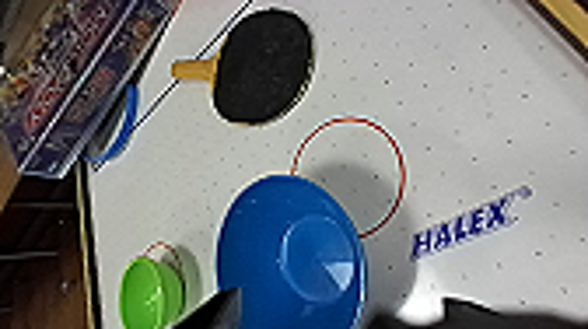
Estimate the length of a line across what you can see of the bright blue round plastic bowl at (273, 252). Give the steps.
True size ≈ 14.1 cm
Edges: (218, 252), (362, 252)
Size in the image = 362 − 218 = 144 px
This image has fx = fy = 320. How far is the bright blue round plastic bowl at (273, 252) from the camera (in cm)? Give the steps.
Depth = focal length × true size / size in the image = 320 × 14.1 / 144 = 31.3 cm
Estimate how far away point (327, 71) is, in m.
0.339
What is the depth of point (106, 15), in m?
0.533
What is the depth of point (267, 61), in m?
0.382
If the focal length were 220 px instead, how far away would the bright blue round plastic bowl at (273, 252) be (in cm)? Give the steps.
Depth = focal length × true size / size in the image = 220 × 14.1 / 144 = 21.5 cm
